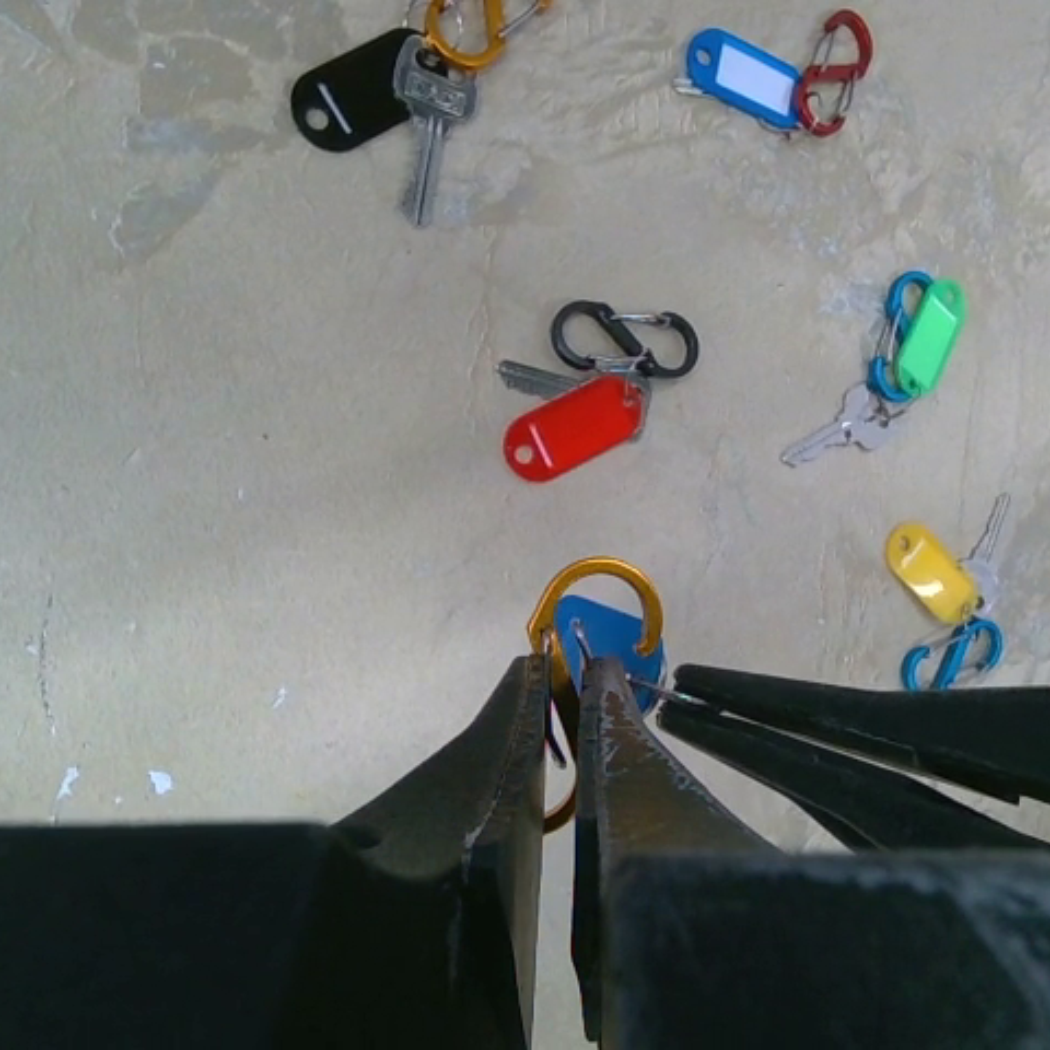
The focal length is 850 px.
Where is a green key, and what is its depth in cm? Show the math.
Pixel: (928, 340)
Endpoints: (907, 393), (953, 284)
Size in pixels = √((953 − 907)² + (393 − 284)²) = 118 px
True size ≈ 4.8 cm
Distance from the camera = focal length × true size ÷ size in pixels = 850 × 4.8 ÷ 118 = 34.6 cm
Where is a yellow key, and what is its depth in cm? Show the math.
Pixel: (919, 558)
Endpoints: (911, 592), (952, 555)
Size in pixels = √((952 − 911)² + (592 − 555)²) = 55 px
True size ≈ 2.3 cm
Distance from the camera = focal length × true size ÷ size in pixels = 850 × 2.3 ÷ 55 = 35.5 cm
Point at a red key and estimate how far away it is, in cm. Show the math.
Pixel: (589, 421)
Endpoints: (509, 461), (642, 394)
Size in pixels = √((642 − 509)² + (461 − 394)²) = 149 px
True size ≈ 4.9 cm
Distance from the camera = focal length × true size ÷ size in pixels = 850 × 4.9 ÷ 149 = 28.0 cm
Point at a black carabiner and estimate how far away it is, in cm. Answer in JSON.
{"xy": [613, 322], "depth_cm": 27.4}
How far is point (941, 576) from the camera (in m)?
0.34
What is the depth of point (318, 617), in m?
0.25
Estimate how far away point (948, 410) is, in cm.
34.3
